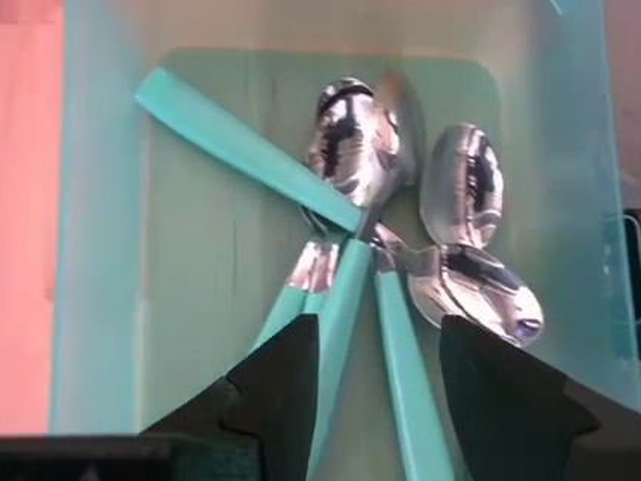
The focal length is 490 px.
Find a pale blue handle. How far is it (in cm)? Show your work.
Position in the image: (203, 123)
Opposite edges: (142, 81), (356, 227)
Size in pixels = √((356 - 142)² + (227 - 81)²) = 259 px
Physical size ≈ 10.7 cm
Depth = focal length · physical size / size in pixels = 490 · 10.7 / 259 = 20.2 cm
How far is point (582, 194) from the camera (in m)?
0.227
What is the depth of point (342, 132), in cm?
19.8
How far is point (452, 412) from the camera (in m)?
0.097
